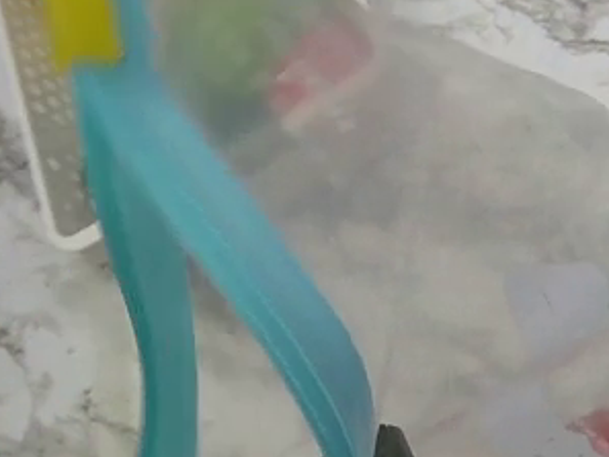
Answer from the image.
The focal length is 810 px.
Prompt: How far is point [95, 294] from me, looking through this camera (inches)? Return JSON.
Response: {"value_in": 21.3}

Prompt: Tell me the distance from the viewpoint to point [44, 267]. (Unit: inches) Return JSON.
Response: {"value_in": 22.4}

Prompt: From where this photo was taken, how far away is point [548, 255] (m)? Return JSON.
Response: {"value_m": 0.408}

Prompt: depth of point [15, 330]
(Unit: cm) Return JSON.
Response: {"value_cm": 55.8}

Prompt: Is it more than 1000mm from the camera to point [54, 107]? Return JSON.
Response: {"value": false}

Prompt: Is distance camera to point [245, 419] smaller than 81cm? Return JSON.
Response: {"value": true}

